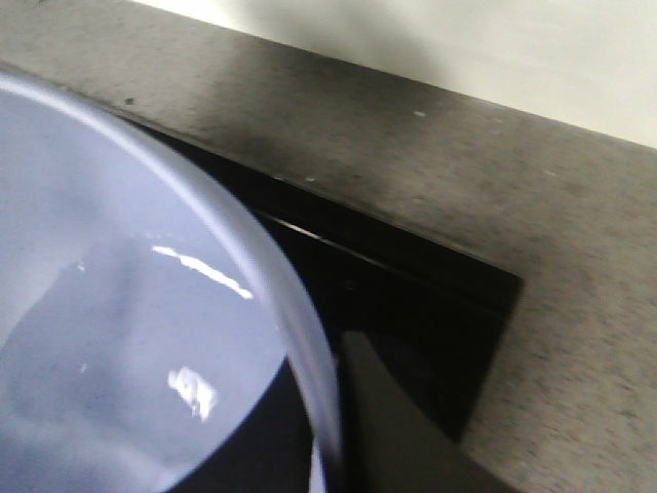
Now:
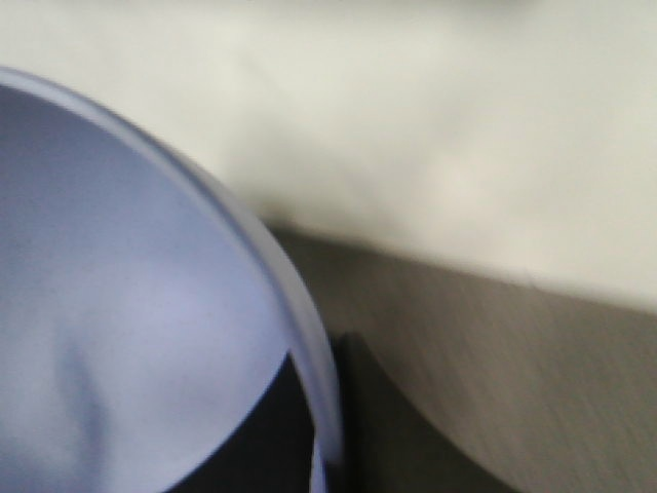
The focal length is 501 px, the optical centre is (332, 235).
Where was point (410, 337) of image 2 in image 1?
[576, 275]
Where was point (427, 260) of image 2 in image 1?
[611, 163]
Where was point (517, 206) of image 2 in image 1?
out of view
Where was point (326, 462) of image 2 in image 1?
on the gripper
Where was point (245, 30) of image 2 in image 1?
out of view
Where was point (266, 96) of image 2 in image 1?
out of view
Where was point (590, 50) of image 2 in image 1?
out of view
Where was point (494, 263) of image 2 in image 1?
out of view
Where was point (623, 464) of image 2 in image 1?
out of view
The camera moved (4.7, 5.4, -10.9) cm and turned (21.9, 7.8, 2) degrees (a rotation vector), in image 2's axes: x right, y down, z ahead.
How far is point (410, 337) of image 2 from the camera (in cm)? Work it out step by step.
Match in image 1: (576, 275)
Lens distortion: small
Corrected for the turn = (576, 275) rotated by (-21.9, -7.8, -2) degrees = (521, 467)
Disparity in y = 467 − 337 = 130 px
Pixels from centre = 467 − 235 = 232 px
Depth = (focal length × move down − pixels from centre × move ahead) ÷ disparity = (501 × 5.4 − 232 × (-10.9)) ÷ 130 = (2705.4 − (-2528.8)) ÷ 130 = 5234.2 ÷ 130 = 40.3 cm
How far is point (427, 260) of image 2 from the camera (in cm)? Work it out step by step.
Match in image 1: (611, 163)
Lens distortion: small
Corrected for the turn = (611, 163) rotated by (-21.9, -7.8, -2) degrees = (531, 348)
Disparity in x = 531 − 427 = 104 px
Pixels from centre = 531 − 332 = 199 px
Depth = (focal length × move right − pixels from centre × move ahead) ÷ disparity = (501 × 4.7 − 199 × (-10.9)) ÷ 104 = (2354.7 − (-2169.1)) ÷ 104 = 4523.8 ÷ 104 = 43.5 cm
